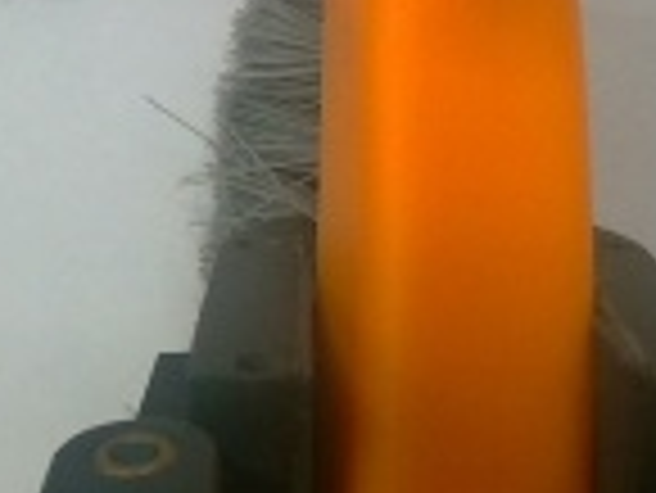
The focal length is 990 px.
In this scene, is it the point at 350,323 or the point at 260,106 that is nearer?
the point at 350,323

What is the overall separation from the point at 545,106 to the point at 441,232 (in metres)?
0.013

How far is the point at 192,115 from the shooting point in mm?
156

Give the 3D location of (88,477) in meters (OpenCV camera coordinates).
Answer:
(-0.017, 0.016, 0.069)

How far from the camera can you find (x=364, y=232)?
0.256 ft

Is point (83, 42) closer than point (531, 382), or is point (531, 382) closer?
point (531, 382)

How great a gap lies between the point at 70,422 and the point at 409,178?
0.091m

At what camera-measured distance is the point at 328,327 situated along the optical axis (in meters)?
0.084

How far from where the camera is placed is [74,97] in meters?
0.164

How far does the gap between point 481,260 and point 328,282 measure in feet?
0.049

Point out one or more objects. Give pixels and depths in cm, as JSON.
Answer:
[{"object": "brush handle", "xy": [459, 223], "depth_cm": 7.6}]

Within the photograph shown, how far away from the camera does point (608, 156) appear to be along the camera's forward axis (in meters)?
0.134

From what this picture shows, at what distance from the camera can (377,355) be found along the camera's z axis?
78 mm

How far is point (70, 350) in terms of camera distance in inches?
5.97

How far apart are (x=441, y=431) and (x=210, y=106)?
0.090 m

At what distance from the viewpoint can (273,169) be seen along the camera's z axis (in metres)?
0.142

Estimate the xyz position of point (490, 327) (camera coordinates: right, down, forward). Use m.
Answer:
(0.013, 0.006, 0.077)
